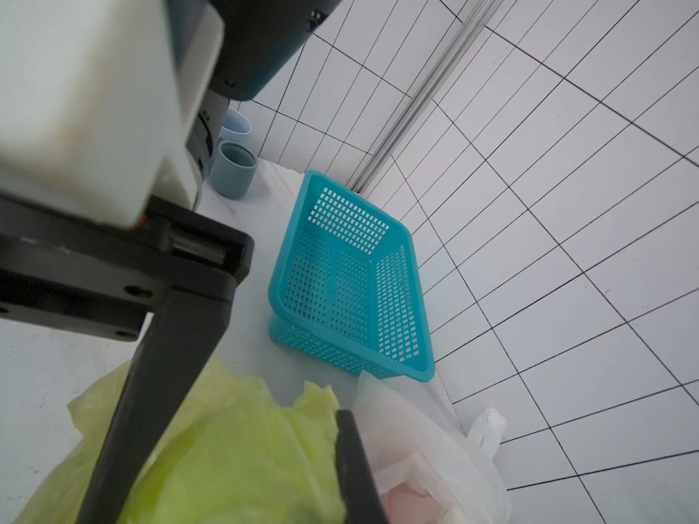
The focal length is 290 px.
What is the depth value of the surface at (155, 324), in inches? Maybe 3.3 inches.
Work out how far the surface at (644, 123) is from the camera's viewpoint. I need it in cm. The depth is 42.8 centimeters.
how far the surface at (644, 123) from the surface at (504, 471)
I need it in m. They're about 0.525 meters apart.
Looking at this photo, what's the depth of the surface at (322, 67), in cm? Depth: 64.1 centimeters.
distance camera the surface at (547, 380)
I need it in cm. It's 47.1 centimeters away.
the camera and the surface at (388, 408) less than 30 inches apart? Yes.
